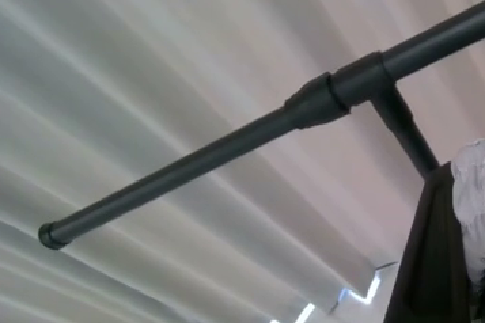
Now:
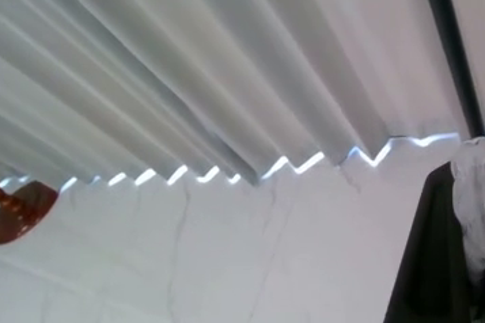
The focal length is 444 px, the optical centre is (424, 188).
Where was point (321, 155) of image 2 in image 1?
[311, 306]
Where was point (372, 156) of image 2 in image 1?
[364, 294]
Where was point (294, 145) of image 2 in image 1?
[281, 305]
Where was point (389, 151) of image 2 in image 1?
[379, 283]
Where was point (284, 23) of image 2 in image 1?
[246, 196]
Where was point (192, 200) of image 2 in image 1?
out of view
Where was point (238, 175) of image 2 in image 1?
out of view
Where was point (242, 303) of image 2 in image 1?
out of view
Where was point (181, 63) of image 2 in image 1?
[148, 262]
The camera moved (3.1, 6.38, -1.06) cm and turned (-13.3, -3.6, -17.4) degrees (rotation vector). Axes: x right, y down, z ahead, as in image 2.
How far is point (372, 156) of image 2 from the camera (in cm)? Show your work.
Same point in image 1: (364, 294)
Lens distortion: small
Corrected for the turn = (364, 294) rotated by (13.3, 3.6, 17.4) degrees = (380, 172)
Parallax in y = 172 - 156 = 16 px
Pixels from centre = 172 - 188 = -16 px
Depth = (focal length · move down - pixels from centre · move ahead) / parallax = (444 · 6.38 - (-16) · (-1.06)) / 16 = (2832.72 - 16.96) / 16 = 2815.76 / 16 = 176.0 cm
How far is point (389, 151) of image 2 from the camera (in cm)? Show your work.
Same point in image 1: (379, 283)
Lens distortion: small
Corrected for the turn = (379, 283) rotated by (13.3, 3.6, 17.4) degrees = (397, 167)
Parallax in y = 167 - 151 = 16 px
Pixels from centre = 167 - 188 = -21 px
Depth = (focal length · move down - pixels from centre · move ahead) / parallax = (444 · 6.38 - (-21) · (-1.06)) / 16 = (2832.72 - 22.26) / 16 = 2810.46 / 16 = 175.7 cm
